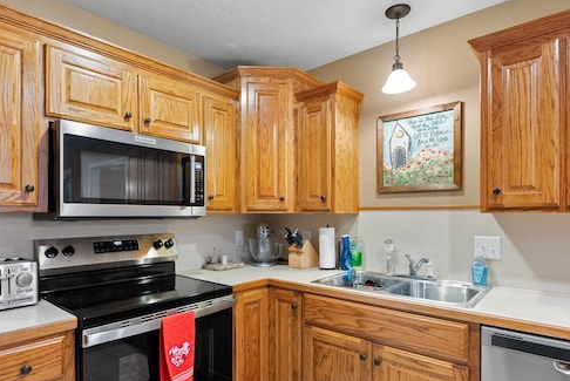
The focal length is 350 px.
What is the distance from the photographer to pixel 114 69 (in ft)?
6.17

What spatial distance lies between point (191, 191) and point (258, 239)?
894 millimetres

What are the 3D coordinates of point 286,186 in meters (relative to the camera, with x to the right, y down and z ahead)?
(0.01, -0.02, 2.47)

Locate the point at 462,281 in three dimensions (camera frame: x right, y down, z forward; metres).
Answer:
(1.05, 0.54, 2.06)

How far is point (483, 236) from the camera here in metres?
2.02

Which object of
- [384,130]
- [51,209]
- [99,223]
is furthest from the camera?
[384,130]

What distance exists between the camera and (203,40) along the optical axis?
2435mm

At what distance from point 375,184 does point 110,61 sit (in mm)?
1790

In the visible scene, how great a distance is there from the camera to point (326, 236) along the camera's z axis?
251cm

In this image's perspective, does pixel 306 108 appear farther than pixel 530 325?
Yes

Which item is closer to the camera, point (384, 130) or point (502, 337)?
point (502, 337)

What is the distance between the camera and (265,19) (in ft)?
7.18

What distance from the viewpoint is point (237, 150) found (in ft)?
8.16

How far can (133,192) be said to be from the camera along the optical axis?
1.83 meters

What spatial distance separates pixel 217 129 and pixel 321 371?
164 centimetres

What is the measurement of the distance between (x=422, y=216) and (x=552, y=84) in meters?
0.96

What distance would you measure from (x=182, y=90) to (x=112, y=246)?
1026mm

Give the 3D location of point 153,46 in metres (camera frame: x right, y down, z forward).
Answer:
(-0.89, -0.96, 2.41)

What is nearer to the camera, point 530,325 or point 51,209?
point 530,325

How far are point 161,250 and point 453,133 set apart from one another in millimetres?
1954

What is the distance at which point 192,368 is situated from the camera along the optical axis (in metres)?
1.64

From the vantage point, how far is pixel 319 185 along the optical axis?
242 centimetres

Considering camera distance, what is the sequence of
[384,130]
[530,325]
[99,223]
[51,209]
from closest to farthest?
[530,325], [51,209], [99,223], [384,130]
